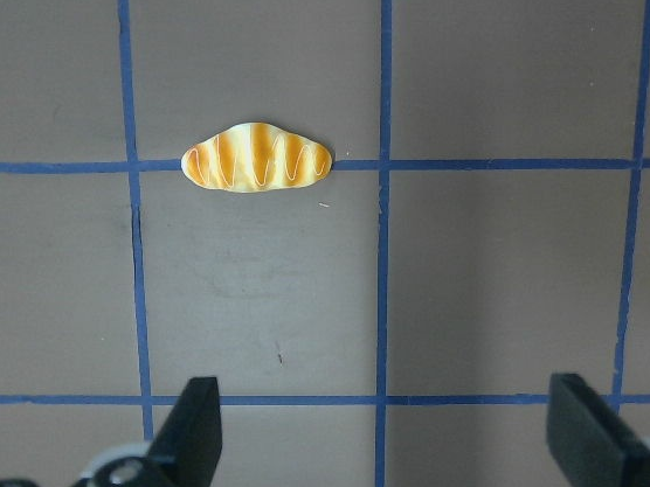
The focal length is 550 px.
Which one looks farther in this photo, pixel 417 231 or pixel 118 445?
pixel 118 445

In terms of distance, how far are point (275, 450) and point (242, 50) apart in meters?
0.399

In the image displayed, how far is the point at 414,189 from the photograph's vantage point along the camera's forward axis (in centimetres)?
52.3

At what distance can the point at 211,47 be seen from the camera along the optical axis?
0.512 m

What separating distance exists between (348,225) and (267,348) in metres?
0.149

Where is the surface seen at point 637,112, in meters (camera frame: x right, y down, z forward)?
(0.292, -0.123, 0.502)

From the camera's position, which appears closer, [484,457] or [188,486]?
[188,486]

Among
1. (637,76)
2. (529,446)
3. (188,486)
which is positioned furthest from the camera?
(529,446)

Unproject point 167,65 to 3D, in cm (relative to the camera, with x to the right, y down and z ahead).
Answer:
(-14.6, -16.5, 51.6)

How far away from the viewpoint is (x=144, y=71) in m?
0.518

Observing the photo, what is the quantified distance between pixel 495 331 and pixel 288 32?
1.145 feet

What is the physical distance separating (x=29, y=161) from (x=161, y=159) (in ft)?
0.418

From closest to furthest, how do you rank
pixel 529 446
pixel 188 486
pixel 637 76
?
pixel 188 486 < pixel 637 76 < pixel 529 446

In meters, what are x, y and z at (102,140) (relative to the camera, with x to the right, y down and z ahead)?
(-0.211, -0.098, 0.529)

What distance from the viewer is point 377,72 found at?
1.669 feet

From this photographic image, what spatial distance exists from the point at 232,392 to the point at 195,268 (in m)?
0.134

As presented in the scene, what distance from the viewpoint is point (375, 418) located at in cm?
55.9

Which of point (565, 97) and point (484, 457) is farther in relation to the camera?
point (484, 457)

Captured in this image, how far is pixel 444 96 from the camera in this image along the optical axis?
50.9cm

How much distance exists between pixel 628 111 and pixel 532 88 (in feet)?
0.305

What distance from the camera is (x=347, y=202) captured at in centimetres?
52.7

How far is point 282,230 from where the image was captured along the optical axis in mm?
534

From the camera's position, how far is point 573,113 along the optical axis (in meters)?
0.505
